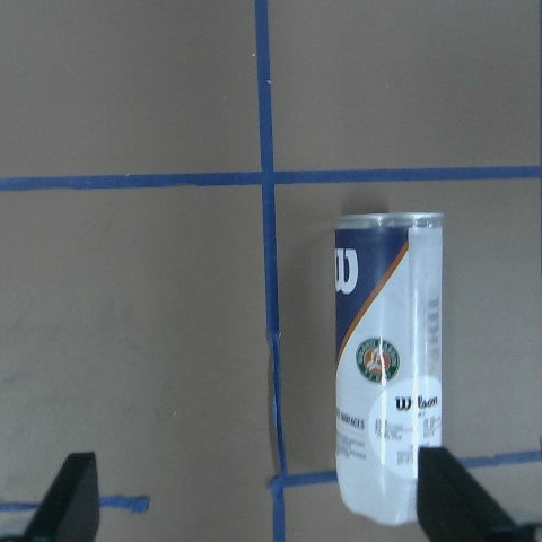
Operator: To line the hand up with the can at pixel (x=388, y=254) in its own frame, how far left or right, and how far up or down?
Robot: right by 4.0 inches, up by 2.0 inches
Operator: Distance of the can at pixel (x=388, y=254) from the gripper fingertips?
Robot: approx. 8.8 inches
